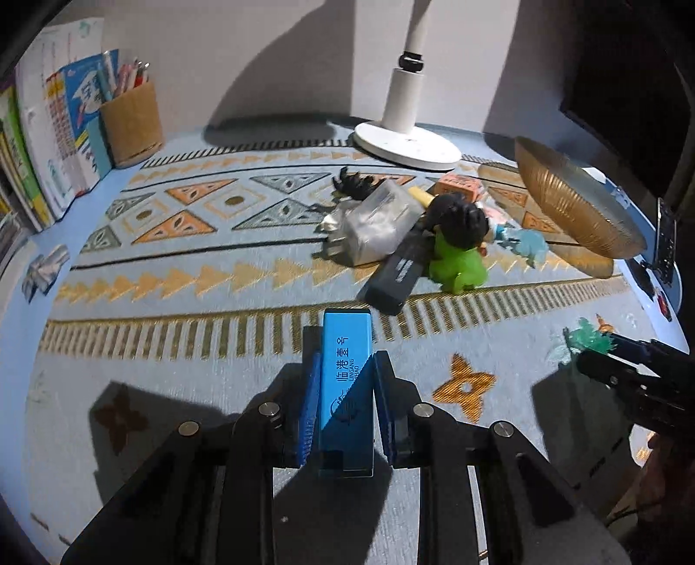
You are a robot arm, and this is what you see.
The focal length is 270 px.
farther from viewpoint the blue box located at column 346, row 383 vs pixel column 479, row 346: Pixel column 479, row 346.
pixel column 294, row 482 z-depth: 9.8 cm.
distance camera to pixel column 552, row 385: 13.6 cm.
distance between the blue box located at column 346, row 383 and pixel column 294, row 482: 5.5 cm.
